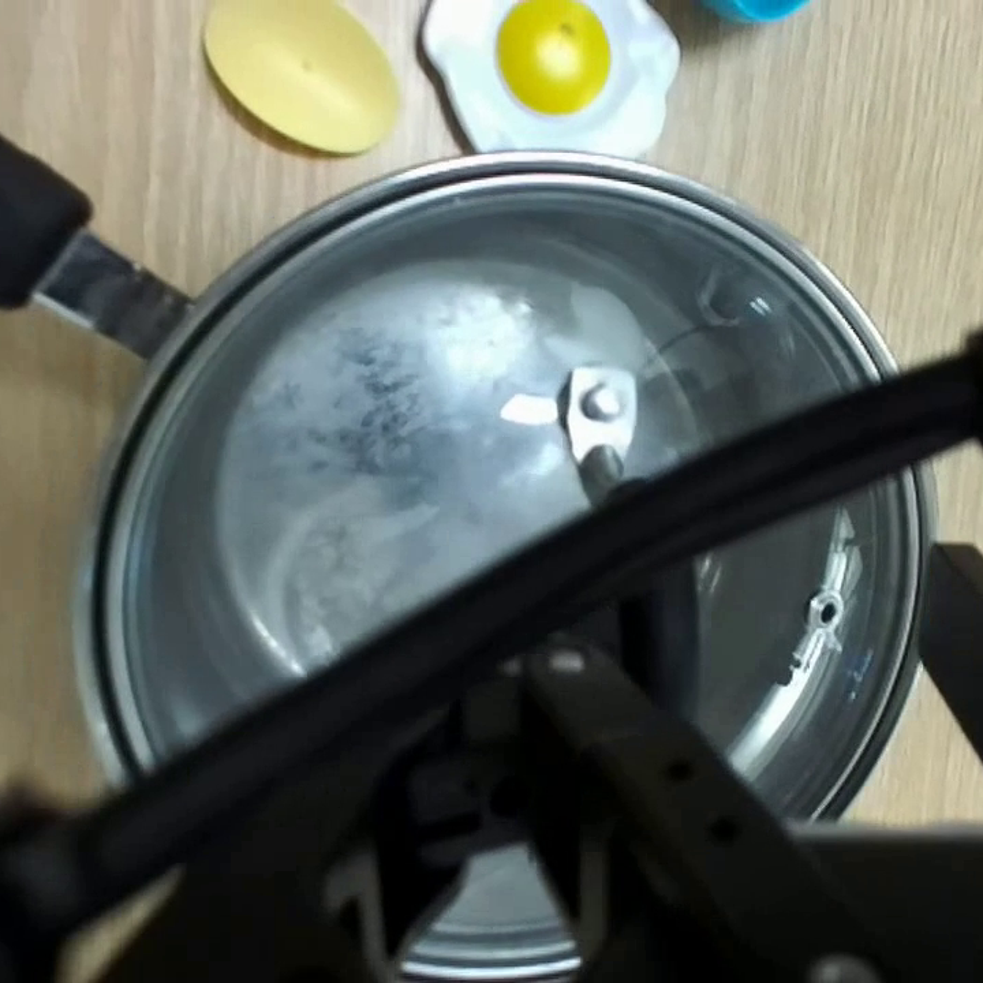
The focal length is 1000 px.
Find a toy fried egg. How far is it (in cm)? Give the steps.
Location: (559, 66)
Endpoints: (441, 78), (673, 78)
Span in pixels = 673 − 441 = 232 px
Real span ≈ 6.6 cm
Depth = focal length × real span / span in pixels = 1000 × 6.6 / 232 = 28.4 cm
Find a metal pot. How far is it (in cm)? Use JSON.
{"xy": [529, 311], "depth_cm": 27.4}
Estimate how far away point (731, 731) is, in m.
0.258
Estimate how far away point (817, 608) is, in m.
0.249
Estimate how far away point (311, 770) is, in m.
0.102
